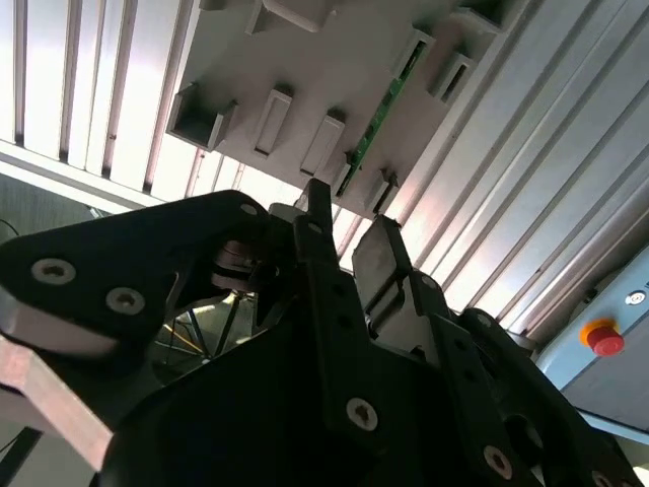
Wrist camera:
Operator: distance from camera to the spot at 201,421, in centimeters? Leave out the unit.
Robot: 6.1
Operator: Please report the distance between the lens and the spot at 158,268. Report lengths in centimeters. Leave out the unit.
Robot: 8.1
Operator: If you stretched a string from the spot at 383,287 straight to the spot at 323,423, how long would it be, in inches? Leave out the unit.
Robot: 2.9
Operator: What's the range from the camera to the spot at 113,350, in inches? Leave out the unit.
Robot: 2.6
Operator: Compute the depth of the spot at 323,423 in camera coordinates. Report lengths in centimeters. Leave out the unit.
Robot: 6.2
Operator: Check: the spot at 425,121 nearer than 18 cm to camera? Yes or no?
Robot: No
